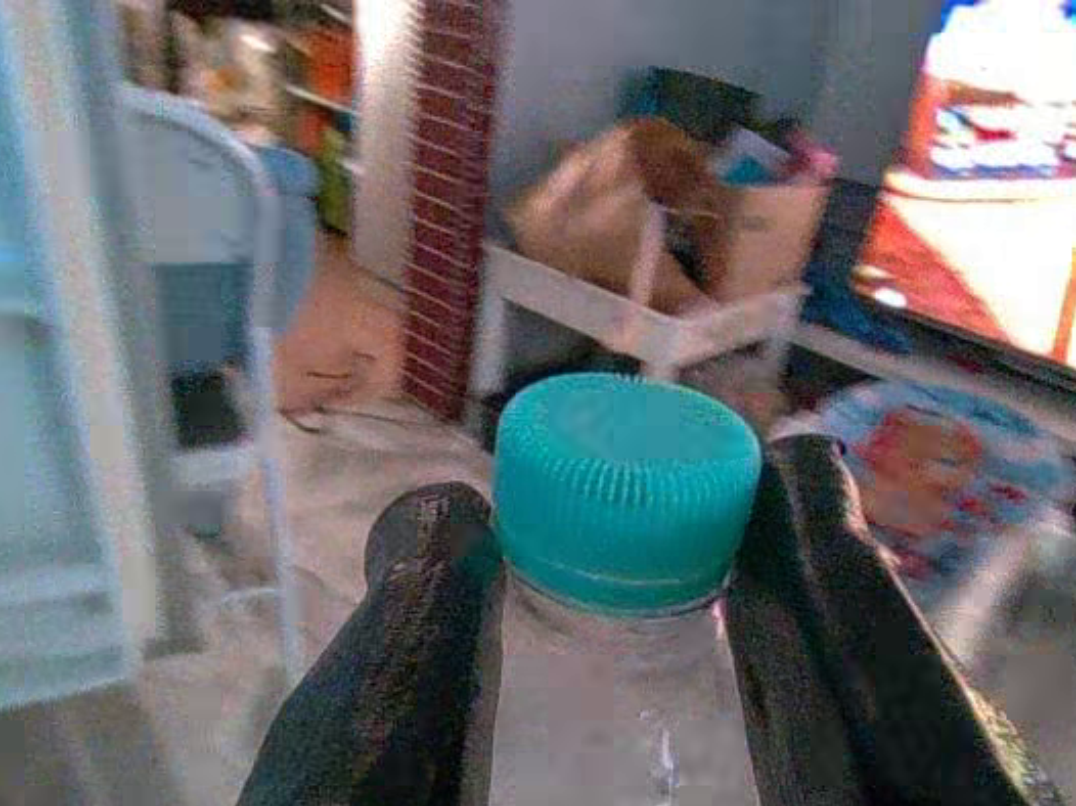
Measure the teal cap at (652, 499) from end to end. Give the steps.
True size ≈ 2.7 cm
Edges: (496, 472), (748, 517)
Apparent size = √((748 - 496)² + (517 - 472)²) = 256 px
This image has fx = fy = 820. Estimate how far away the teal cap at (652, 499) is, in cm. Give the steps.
Distance from the camera = focal length · true size / apparent size = 820 · 2.7 / 256 = 8.6 cm
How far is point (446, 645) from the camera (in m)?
0.069
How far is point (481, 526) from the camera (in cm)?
8.8
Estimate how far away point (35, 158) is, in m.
0.467
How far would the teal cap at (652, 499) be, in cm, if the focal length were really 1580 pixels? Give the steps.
Distance from the camera = focal length · true size / apparent size = 1580 · 2.7 / 256 = 16.7 cm
